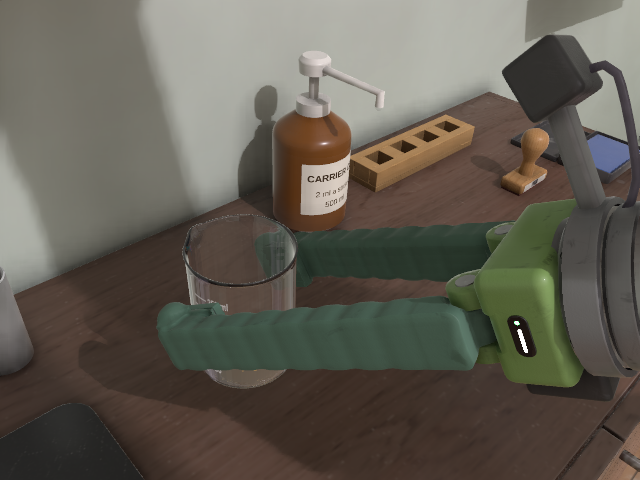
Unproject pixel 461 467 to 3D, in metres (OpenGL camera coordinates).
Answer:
(0.100, -0.161, -0.405)

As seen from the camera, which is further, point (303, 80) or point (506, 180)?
point (506, 180)

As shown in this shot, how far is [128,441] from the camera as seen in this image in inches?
16.14

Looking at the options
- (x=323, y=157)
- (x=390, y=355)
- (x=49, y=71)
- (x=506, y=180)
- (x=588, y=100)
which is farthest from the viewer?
(x=588, y=100)

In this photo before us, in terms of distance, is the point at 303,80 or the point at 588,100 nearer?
the point at 303,80

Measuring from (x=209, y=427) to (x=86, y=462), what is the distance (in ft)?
0.281

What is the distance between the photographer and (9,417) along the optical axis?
42.2cm

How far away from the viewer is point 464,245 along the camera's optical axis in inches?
11.32

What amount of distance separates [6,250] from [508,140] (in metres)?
0.649

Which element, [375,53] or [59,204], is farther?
[375,53]

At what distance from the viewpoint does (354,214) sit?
2.143 feet

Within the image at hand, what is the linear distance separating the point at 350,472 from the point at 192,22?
0.407m

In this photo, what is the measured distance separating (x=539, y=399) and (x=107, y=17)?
466 mm

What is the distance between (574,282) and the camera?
0.201 meters

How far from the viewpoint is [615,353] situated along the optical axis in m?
0.205

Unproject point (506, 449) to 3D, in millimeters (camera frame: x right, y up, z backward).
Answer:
(136, -153, -418)

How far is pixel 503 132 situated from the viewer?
33.11 inches

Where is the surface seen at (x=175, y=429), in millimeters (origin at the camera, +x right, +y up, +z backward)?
(-106, -139, -419)

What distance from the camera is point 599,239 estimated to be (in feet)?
0.660

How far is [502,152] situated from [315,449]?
0.531 m

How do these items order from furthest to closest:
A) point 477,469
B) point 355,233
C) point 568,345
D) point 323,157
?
1. point 323,157
2. point 477,469
3. point 355,233
4. point 568,345

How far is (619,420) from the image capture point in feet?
1.460

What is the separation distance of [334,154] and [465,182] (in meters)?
0.228
